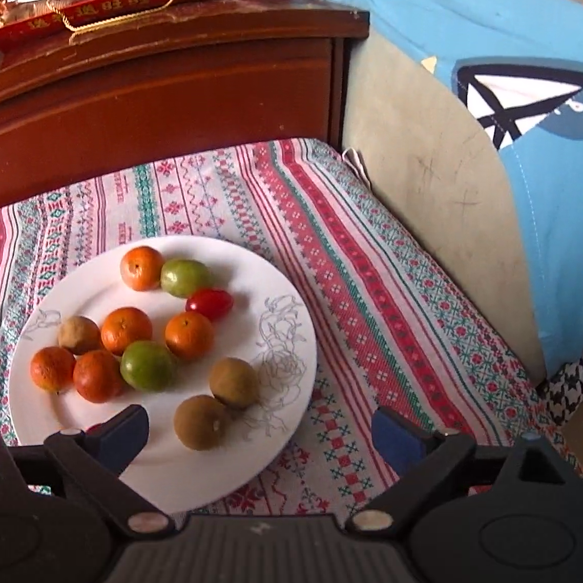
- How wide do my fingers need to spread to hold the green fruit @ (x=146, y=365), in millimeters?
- 32 millimeters
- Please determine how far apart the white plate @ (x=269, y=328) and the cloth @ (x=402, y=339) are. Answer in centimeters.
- 8.9 centimeters
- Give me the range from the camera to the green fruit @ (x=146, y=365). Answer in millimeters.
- 205 millimeters
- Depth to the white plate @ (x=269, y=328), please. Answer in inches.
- 9.5 inches
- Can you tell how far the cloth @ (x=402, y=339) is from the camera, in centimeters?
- 23.9 centimeters
